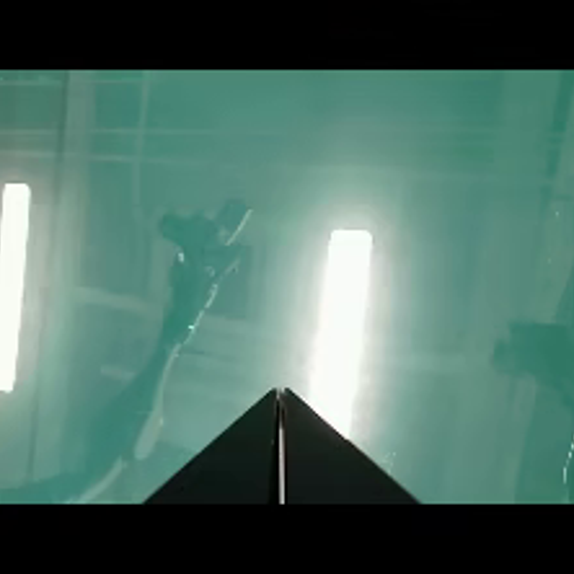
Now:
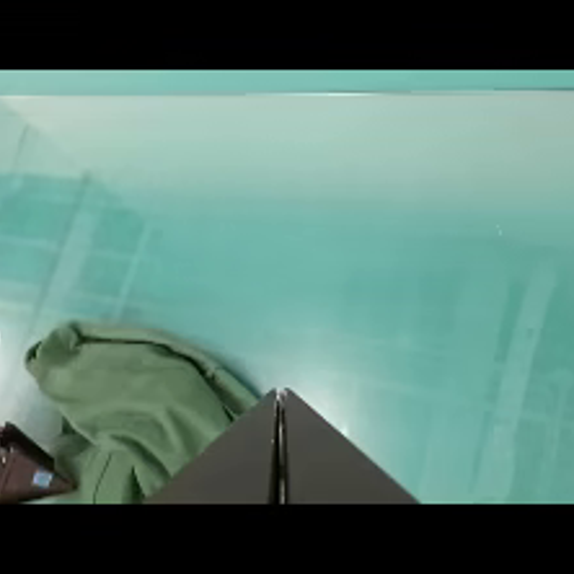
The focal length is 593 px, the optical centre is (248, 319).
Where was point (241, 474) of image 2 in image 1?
on the gripper
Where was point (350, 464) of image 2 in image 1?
on the gripper
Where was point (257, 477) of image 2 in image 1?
on the gripper
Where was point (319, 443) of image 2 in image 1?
on the gripper
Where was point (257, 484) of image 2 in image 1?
on the gripper
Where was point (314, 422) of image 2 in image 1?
on the gripper
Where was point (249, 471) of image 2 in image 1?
on the gripper
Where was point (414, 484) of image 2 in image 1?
[419, 311]
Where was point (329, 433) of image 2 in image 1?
on the gripper
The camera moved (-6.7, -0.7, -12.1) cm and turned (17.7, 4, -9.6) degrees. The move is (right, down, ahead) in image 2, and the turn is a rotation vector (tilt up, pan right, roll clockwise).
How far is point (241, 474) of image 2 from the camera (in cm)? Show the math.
In image 1: it moves with the camera, so can't triangulate
Estimated depth ≈ 11.5 cm
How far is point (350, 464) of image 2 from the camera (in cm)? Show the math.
In image 1: it moves with the camera, so can't triangulate
Estimated depth ≈ 12.1 cm
